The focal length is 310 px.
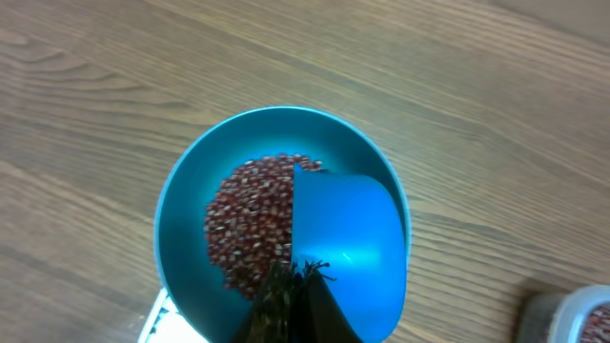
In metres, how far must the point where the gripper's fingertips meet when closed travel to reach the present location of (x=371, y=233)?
0.03

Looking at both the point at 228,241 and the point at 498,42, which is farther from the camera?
the point at 498,42

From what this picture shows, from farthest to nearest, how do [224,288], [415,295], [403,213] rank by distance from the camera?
1. [415,295]
2. [224,288]
3. [403,213]

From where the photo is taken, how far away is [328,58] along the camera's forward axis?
1.108 feet

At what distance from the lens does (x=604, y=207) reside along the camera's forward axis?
0.32 meters

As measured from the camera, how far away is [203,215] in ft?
0.82

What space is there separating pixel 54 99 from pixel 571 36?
1.888 feet

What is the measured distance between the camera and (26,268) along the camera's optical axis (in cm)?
28.3

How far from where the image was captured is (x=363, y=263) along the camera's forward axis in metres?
0.10

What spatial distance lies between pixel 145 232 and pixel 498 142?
37.4 centimetres

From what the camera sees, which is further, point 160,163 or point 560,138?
point 560,138

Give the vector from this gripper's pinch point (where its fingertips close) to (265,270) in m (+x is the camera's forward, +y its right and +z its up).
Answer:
(0.144, -0.028, -0.043)

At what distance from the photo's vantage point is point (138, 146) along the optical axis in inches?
12.15

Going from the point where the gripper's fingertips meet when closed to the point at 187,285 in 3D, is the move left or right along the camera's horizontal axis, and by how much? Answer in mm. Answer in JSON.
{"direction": "left", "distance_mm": 78}

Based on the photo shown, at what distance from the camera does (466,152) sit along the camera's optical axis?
12.85 inches

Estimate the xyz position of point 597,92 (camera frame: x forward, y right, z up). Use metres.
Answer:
(0.347, 0.334, 0.087)

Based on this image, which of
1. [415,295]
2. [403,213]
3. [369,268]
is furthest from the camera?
[415,295]

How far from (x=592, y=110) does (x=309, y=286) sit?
0.43m

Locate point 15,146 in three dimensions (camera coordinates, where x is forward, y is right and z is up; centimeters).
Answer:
(30.2, -28.2, 2.3)

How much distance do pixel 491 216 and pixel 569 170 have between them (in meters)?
0.11

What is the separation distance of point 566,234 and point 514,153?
97 mm

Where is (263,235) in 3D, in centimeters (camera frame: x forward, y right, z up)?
(23.9, -3.0, -5.1)

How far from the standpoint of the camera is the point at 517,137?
1.091 feet

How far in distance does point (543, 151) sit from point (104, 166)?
1.502 ft

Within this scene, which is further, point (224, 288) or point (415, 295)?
point (415, 295)

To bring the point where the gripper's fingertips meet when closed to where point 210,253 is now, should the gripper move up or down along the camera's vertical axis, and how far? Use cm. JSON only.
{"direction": "down", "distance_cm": 3.2}

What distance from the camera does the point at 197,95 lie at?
0.32 m
